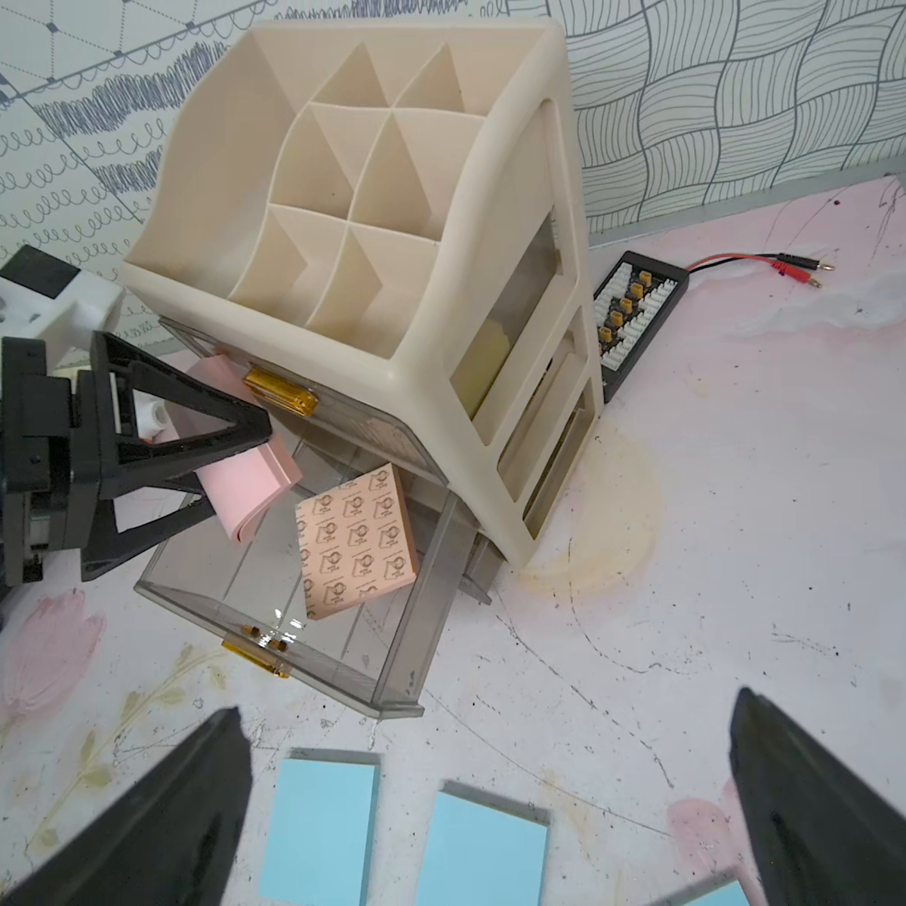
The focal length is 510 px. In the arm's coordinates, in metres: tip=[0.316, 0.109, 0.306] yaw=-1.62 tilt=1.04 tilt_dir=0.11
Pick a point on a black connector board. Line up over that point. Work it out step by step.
Black connector board: pixel (637, 315)
Where the gripper would land: (597, 771)
Error right in the picture ≈ 0.073 m
Error up in the picture ≈ 0.333 m
Picture right, in the arm's axes = (cos(yaw), sin(yaw)) = (cos(-1.62), sin(-1.62)) = (-0.049, -0.999)
Picture up, in the arm's axes = (-sin(yaw), cos(yaw)) = (0.999, -0.049)
Move = error right × picture right + error up × picture up = 0.073 × (-0.049, -0.999) + 0.333 × (0.999, -0.049) = (0.329, -0.089) m
Target = tip + move = (0.316, 0.109) + (0.329, -0.089) = (0.645, 0.020) m
Distance to move = √(0.329² + (-0.089)²) = 0.341 m
Lined up already (within 0.02 m)? 0.341 ≥ 0.02, so no
